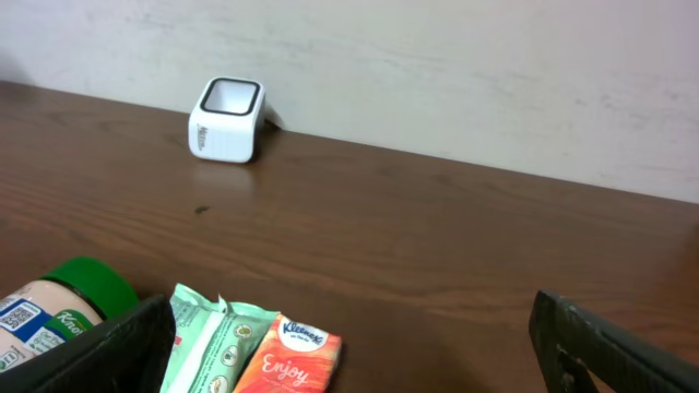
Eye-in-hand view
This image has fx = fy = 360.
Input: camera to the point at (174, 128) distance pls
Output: The depth is 56.4 cm.
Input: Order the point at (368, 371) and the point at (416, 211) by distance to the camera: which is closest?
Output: Pretty sure it's the point at (368, 371).
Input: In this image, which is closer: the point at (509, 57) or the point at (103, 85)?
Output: Going with the point at (509, 57).
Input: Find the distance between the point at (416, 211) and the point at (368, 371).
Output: Around 23.4 cm, point to point.
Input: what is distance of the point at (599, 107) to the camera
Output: Around 52.1 cm.
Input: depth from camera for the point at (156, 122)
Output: Depth: 57.6 cm.
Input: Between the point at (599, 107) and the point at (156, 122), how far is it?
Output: The distance is about 68.7 cm.
